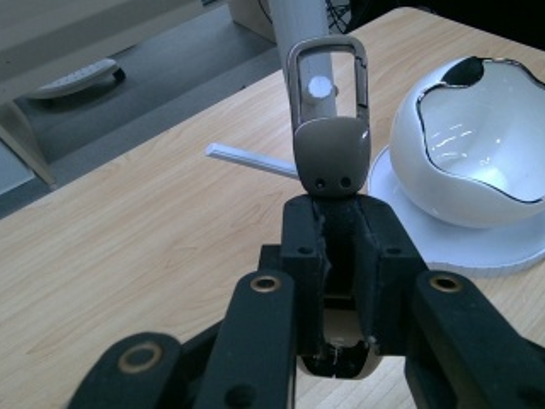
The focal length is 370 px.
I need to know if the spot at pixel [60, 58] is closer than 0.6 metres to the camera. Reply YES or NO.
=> NO
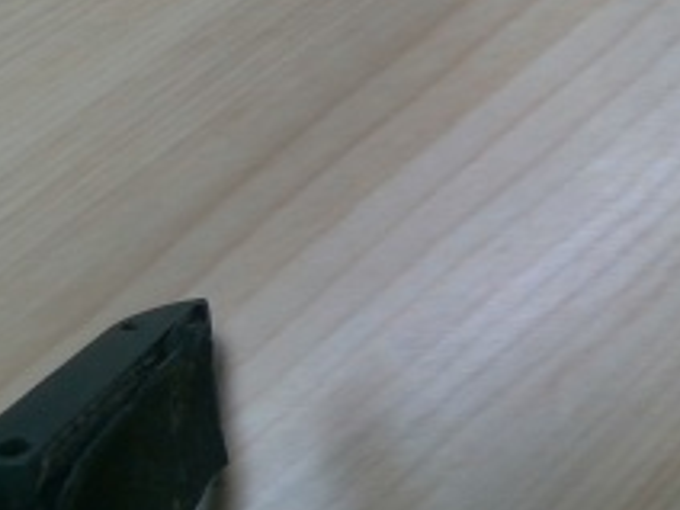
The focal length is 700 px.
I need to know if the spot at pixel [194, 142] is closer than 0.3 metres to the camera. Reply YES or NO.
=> YES
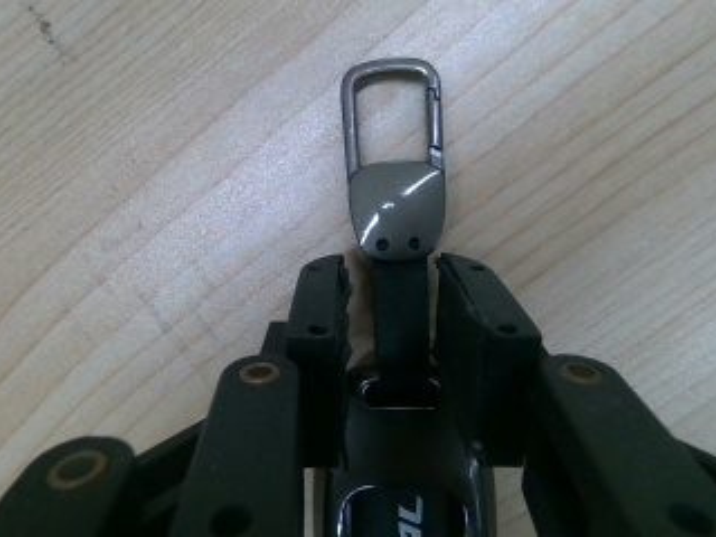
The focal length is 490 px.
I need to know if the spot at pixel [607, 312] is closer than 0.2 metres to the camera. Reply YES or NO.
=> YES
